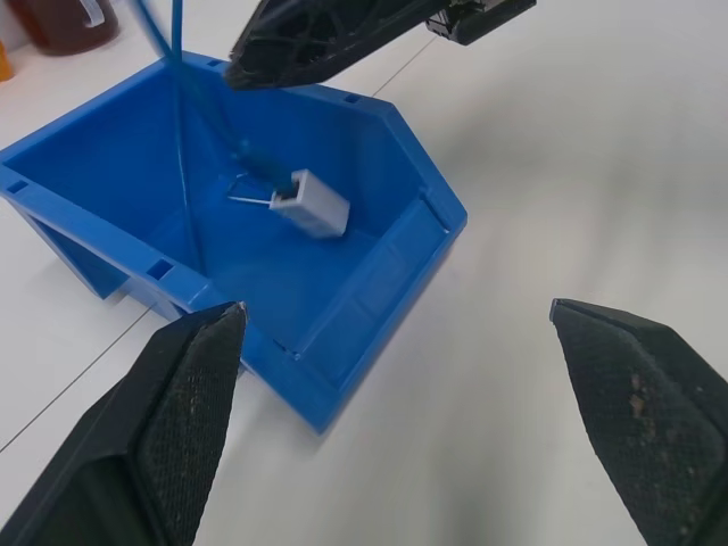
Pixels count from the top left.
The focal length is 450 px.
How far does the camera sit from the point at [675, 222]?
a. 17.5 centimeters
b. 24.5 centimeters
b
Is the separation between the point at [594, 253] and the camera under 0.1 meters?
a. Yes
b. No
b
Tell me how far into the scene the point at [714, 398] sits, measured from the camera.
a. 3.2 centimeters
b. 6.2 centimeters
b
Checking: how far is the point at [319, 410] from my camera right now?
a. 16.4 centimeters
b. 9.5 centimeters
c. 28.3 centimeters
a
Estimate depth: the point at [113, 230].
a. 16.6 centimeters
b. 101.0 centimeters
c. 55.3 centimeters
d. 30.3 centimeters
a
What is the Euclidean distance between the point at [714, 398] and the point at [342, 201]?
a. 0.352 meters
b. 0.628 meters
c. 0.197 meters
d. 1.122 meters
c
